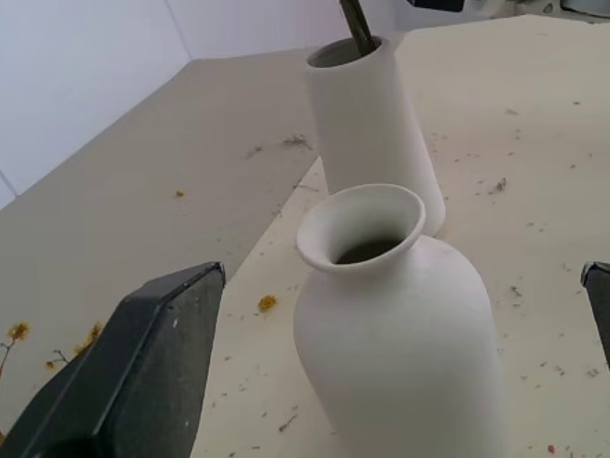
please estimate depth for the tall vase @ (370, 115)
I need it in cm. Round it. 33 cm or so.
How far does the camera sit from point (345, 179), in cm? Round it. Close to 35 cm.
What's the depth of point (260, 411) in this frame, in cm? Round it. Point (260, 411) sits about 31 cm away.
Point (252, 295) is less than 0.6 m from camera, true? Yes.
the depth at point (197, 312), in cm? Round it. Looks like 9 cm.
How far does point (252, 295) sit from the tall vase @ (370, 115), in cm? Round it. roughly 16 cm
